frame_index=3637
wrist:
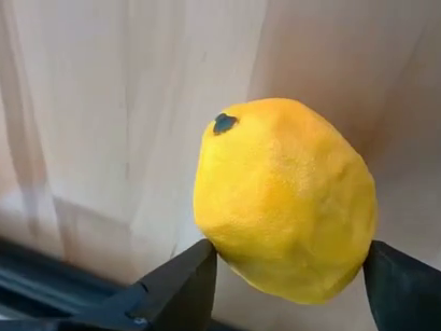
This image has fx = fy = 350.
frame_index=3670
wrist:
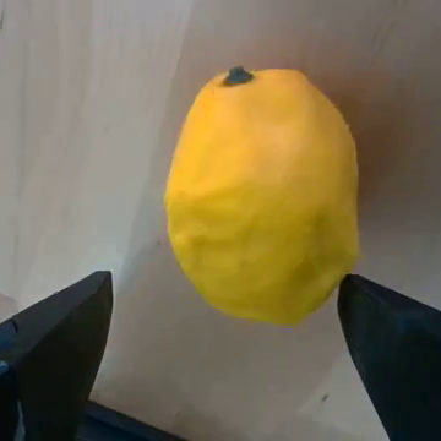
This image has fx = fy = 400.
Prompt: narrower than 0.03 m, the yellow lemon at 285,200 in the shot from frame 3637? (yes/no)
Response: no

